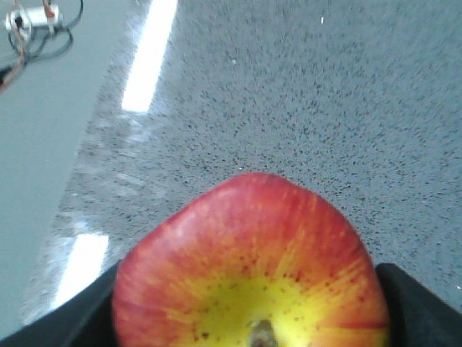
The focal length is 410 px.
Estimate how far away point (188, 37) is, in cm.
44.6
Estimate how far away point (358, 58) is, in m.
0.43
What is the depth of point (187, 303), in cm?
9.0
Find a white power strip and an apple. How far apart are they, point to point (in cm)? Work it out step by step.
White power strip: pixel (34, 17), depth ≈ 169.7 cm
Apple: pixel (248, 301), depth ≈ 9.3 cm
Gap in the image plane ≈ 116.4 cm
Depth gap = 169.7 - 9.3 = 160.4 cm
Distance = √(gap in the image plane² + depth gap²) = √(116.4² + 160.4²) = 198.2 cm
